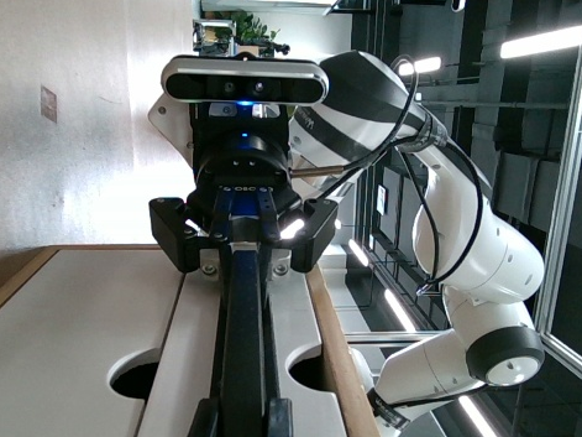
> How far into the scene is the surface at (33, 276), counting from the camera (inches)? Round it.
That's 12 in.
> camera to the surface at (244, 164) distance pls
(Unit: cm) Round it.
The surface at (244, 164) sits about 31 cm away.
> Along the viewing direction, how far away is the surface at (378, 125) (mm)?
The depth is 460 mm.
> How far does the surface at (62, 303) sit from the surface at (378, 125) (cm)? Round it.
Approximately 32 cm.
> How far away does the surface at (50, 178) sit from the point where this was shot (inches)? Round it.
I'd estimate 15 in.
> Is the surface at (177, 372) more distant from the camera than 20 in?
no
